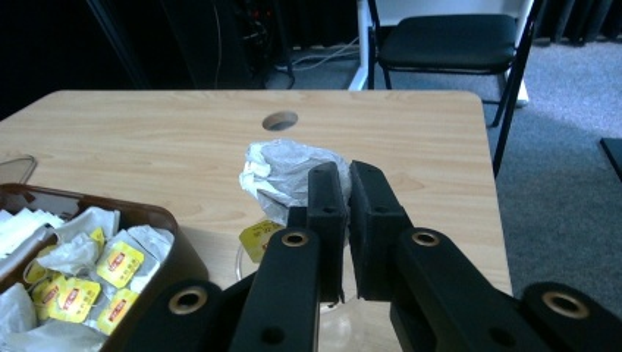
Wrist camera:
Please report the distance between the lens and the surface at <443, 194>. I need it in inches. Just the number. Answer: 11.5
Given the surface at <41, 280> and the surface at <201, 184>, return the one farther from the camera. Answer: surface at <201, 184>
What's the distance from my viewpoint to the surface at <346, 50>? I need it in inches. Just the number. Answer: 80.0
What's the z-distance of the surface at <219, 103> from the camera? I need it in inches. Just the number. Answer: 19.7
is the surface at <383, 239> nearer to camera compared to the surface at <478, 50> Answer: Yes.
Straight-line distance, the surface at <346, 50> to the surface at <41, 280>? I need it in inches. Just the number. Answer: 80.3
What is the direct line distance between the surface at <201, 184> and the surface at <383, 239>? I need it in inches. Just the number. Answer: 12.4
